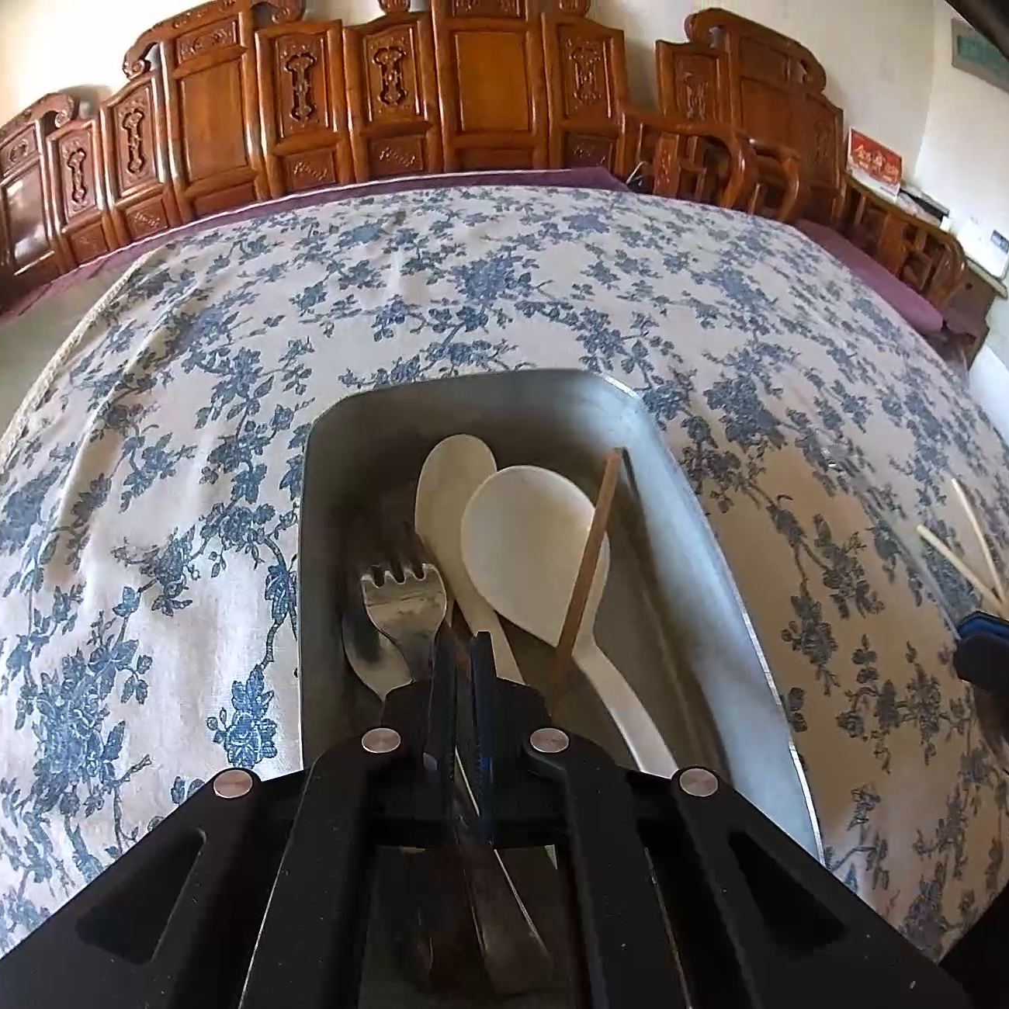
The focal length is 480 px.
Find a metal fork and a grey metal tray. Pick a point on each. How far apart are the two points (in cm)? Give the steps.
Metal fork: at (407, 608), depth ≈ 15.2 cm
Grey metal tray: at (674, 629), depth ≈ 16.2 cm
Gap in the image plane ≈ 9.7 cm
Depth gap = 16.2 − 15.2 = 1.0 cm
Total distance = √(gap in the image plane² + depth gap²) = √(9.7² + 1.0²) = 9.8 cm
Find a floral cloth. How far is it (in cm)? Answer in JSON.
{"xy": [114, 646], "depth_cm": 16.6}
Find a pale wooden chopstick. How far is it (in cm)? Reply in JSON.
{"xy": [584, 580], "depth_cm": 15.8}
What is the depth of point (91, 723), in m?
0.145
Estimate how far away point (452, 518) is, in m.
0.174
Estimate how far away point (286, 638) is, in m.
0.170
